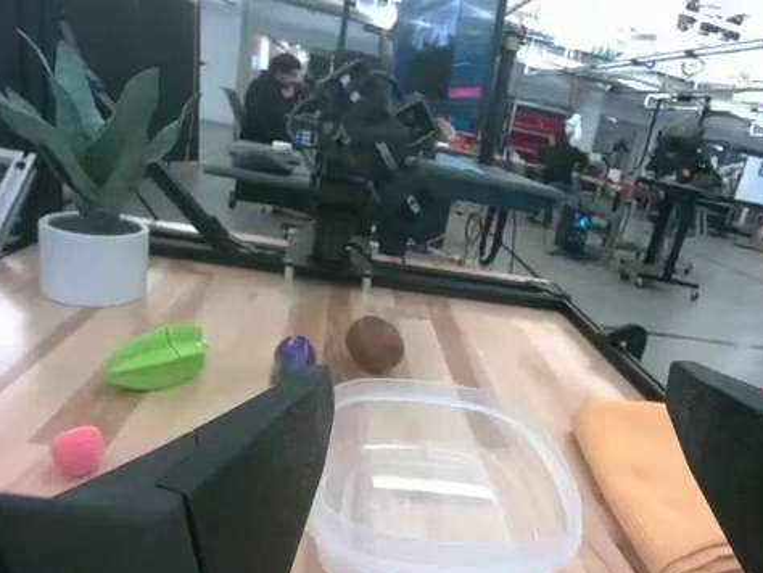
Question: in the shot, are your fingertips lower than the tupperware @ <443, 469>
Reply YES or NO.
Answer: NO

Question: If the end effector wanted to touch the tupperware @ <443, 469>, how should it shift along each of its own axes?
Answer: left: 1.9cm, then down: 20.3cm, then forward: 22.2cm

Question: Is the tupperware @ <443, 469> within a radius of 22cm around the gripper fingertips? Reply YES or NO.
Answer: NO

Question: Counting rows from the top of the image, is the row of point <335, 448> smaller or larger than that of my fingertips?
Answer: larger

